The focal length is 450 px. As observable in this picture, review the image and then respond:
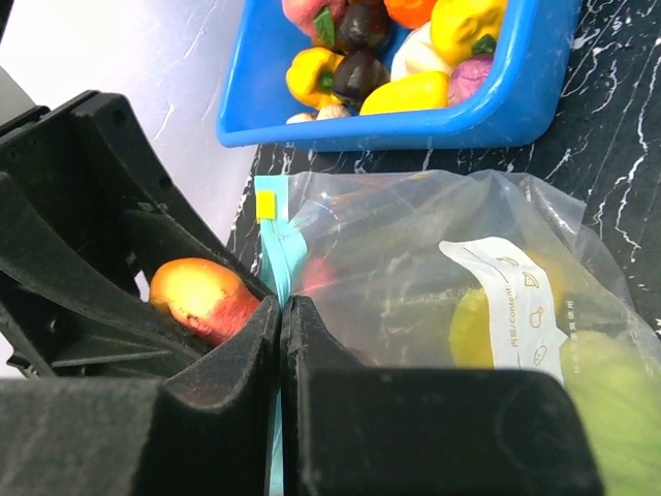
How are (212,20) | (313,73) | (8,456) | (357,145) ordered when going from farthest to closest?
(212,20), (313,73), (357,145), (8,456)

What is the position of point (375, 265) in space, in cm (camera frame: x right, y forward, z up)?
(1.7, 17.7, -0.7)

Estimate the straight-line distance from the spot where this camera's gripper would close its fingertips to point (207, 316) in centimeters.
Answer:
3.4

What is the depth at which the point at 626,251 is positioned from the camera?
1.036 ft

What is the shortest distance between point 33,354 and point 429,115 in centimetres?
26.0

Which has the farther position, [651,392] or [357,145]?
[357,145]

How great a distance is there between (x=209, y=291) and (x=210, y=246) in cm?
2.8

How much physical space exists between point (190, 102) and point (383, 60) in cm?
31.0

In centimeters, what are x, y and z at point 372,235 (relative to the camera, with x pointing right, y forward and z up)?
(1.7, 18.3, 0.5)

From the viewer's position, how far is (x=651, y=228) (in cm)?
30.8

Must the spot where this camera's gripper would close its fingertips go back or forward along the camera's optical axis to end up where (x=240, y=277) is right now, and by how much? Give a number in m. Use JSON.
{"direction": "forward", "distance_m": 0.036}

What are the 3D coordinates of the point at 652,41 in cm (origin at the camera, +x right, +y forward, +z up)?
(22.9, 32.9, 14.7)

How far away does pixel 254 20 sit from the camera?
0.55 meters

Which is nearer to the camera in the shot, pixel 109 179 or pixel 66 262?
pixel 66 262

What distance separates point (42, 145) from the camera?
0.16 m

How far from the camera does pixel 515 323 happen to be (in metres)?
0.19

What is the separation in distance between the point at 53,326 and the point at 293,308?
0.320 feet

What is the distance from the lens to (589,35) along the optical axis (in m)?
0.36

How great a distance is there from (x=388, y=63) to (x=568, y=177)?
0.834 feet

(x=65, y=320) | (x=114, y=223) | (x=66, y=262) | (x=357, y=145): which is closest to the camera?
(x=66, y=262)

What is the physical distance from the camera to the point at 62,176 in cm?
16.6

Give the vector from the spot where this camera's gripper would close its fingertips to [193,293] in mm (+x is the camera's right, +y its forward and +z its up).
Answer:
(-36, 17, 1)

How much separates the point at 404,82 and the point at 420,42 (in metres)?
0.06

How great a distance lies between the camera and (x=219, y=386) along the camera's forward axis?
7.5 centimetres

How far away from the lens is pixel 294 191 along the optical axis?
0.19m

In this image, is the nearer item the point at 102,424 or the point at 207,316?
the point at 102,424

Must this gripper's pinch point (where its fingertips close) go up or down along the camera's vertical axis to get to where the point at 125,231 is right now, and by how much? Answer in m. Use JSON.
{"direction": "up", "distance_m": 0.026}
